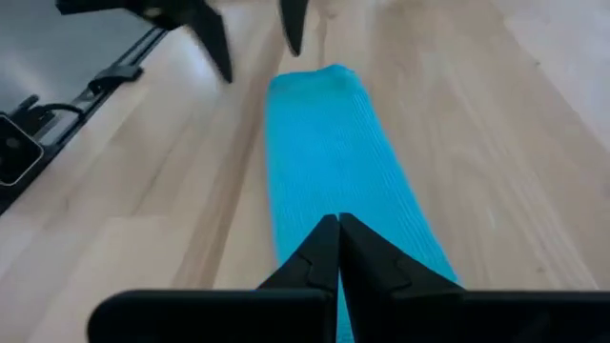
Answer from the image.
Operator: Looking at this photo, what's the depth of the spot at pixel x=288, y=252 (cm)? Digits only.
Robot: 17.0
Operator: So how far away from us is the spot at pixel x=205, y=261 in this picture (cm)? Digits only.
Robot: 17.9
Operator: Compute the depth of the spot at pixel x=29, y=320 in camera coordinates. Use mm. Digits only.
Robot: 169
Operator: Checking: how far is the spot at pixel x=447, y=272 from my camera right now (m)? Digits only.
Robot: 0.151
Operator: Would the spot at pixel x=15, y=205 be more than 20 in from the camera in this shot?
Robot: No.
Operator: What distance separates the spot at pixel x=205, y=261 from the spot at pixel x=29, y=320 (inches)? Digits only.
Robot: 3.9
